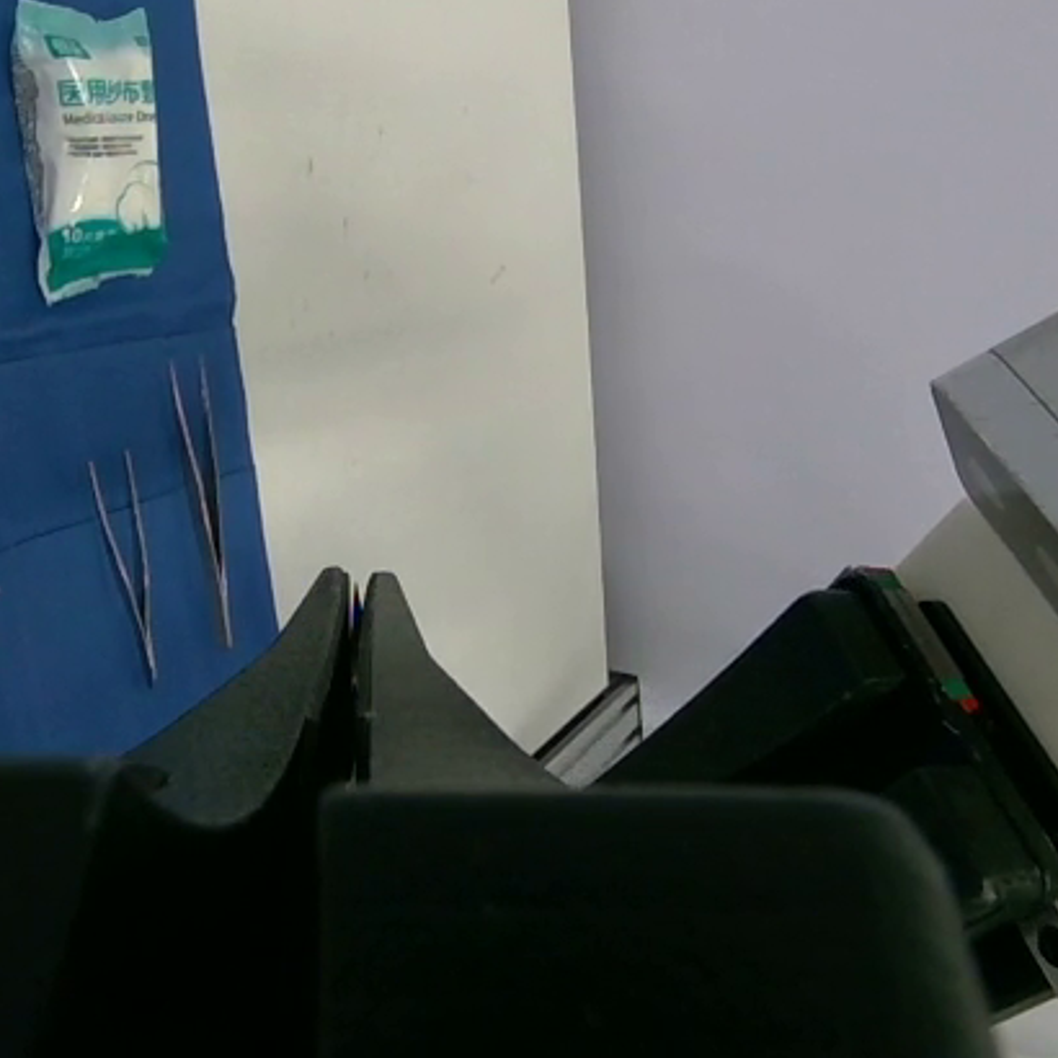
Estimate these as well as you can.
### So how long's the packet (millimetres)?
About 96 millimetres

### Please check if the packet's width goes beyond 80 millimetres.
No

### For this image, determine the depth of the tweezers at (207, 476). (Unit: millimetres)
About 452 millimetres

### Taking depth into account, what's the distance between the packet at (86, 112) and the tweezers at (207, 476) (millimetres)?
About 163 millimetres

